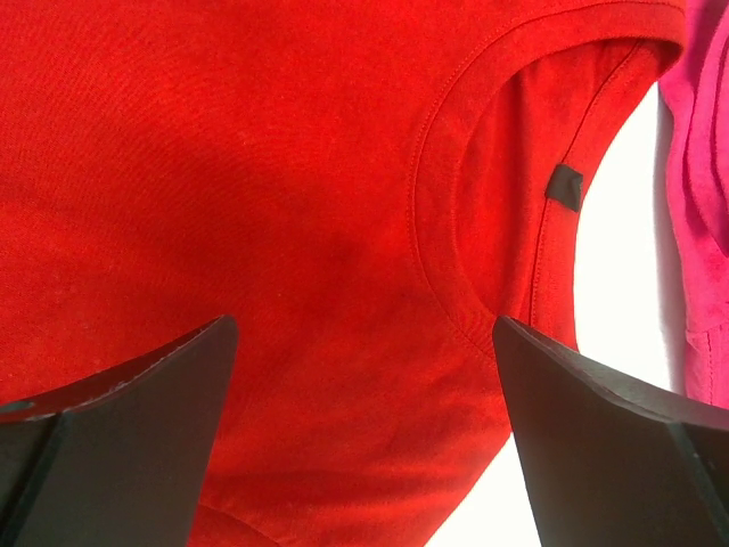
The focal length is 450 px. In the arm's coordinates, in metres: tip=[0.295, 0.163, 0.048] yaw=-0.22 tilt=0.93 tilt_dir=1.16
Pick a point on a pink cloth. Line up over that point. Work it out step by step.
Pink cloth: at (701, 171)
Going straight down, the gripper lands at: (342, 324)
Error right in the picture ≈ 0.173 m
Error up in the picture ≈ 0.070 m
Picture right, in the arm's axes = (cos(yaw), sin(yaw)) = (cos(-0.22), sin(-0.22)) = (0.976, -0.218)
Picture up, in the arm's axes = (-sin(yaw), cos(yaw)) = (0.218, 0.976)
Move = error right × picture right + error up × picture up = 0.173 × (0.976, -0.218) + 0.070 × (0.218, 0.976) = (0.184, 0.031) m
New position = tip + move = (0.295, 0.163) + (0.184, 0.031) = (0.479, 0.194) m
Distance to move = √(0.184² + 0.031²) = 0.187 m
Already lined up (within 0.02 m)? 0.187 ≥ 0.02, so no
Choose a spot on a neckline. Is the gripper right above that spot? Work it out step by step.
Neckline: at (445, 261)
Going straight down, the gripper lands at: (342, 324)
Error right in the picture ≈ 0.042 m
Error up in the picture ≈ 0.026 m
Picture right, in the arm's axes = (cos(yaw), sin(yaw)) = (cos(-0.22), sin(-0.22)) = (0.976, -0.218)
Picture up, in the arm's axes = (-sin(yaw), cos(yaw)) = (0.218, 0.976)
Move = error right × picture right + error up × picture up = 0.042 × (0.976, -0.218) + 0.026 × (0.218, 0.976) = (0.047, 0.016) m
New position = tip + move = (0.295, 0.163) + (0.047, 0.016) = (0.342, 0.179) m
Distance to move = √(0.047² + 0.016²) = 0.050 m
Lined up (within 0.02 m)? 0.050 ≥ 0.02, so no
